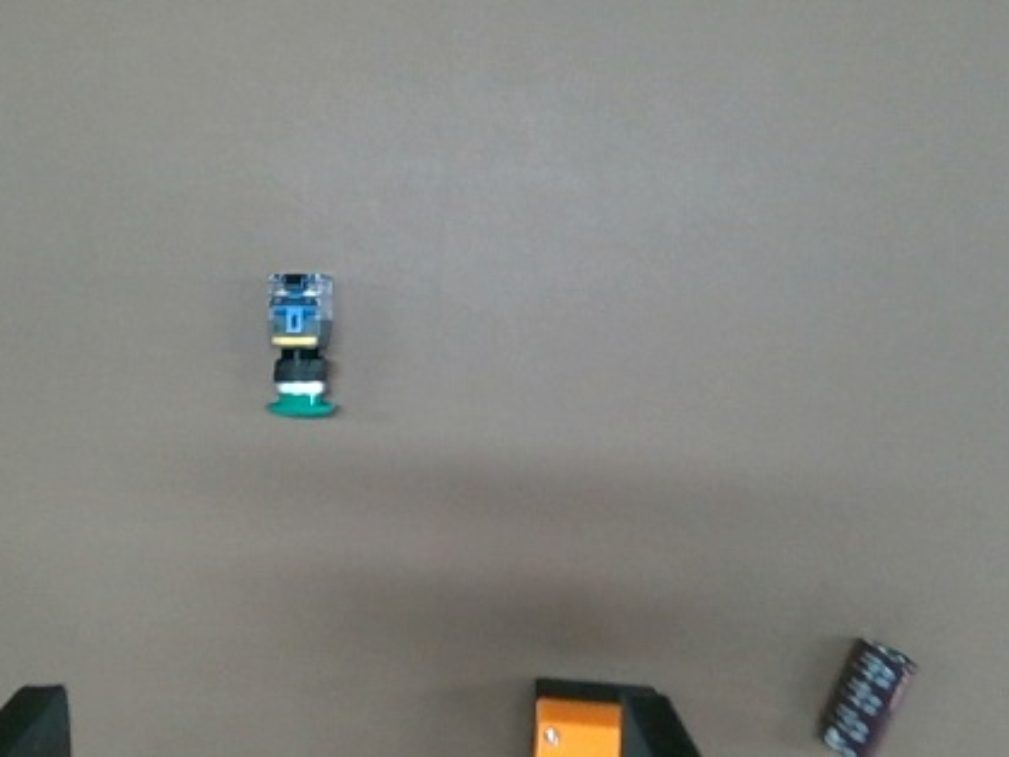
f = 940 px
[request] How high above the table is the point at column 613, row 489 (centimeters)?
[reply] 0.0
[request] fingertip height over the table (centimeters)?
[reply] 37.9
